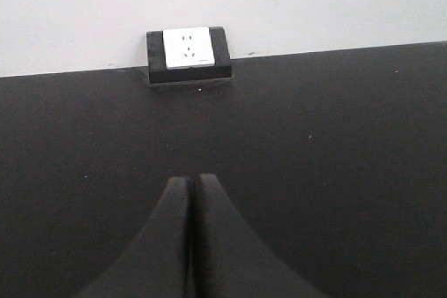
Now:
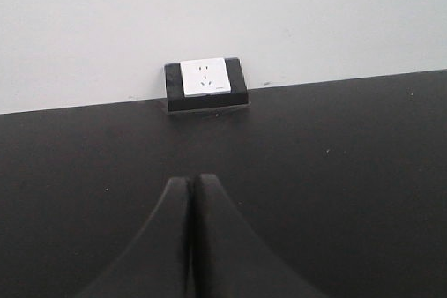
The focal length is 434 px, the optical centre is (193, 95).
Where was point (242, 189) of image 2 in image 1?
[225, 178]
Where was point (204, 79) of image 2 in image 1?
[187, 50]
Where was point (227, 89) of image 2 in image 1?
[211, 62]
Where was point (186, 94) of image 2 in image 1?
[168, 66]
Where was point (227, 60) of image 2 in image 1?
[211, 29]
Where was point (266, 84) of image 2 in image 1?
[251, 54]
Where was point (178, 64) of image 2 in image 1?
[161, 33]
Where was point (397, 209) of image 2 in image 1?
[379, 205]
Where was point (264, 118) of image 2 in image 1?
[248, 95]
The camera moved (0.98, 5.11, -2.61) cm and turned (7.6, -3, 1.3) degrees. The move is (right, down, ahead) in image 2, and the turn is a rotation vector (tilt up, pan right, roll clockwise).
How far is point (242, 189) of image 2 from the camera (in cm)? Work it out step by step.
Same point in image 1: (225, 178)
Lens distortion: small
Corrected for the turn = (225, 178) rotated by (-7.6, 3, -1.3) degrees = (252, 239)
Shift in y = 239 - 189 = 50 px
Pixels from centre = 239 - 95 = 144 px
Depth = (focal length × move down - pixels from centre × move ahead) / shift = (434 × 5.11 - 144 × (-2.61)) / 50 = (2217.74 - (-375.84)) / 50 = 2593.58 / 50 = 51.9 cm
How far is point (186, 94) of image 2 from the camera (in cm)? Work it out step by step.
Same point in image 1: (168, 66)
Lens distortion: small
Corrected for the turn = (168, 66) rotated by (-7.6, 3, -1.3) degrees = (191, 124)
Shift in y = 124 - 94 = 30 px
Pixels from centre = 124 - 95 = 29 px
Depth = (focal length × move down - pixels from centre × move ahead) / shift = (434 × 5.11 - 29 × (-2.61)) / 30 = (2217.74 - (-75.69)) / 30 = 2293.43 / 30 = 76.4 cm
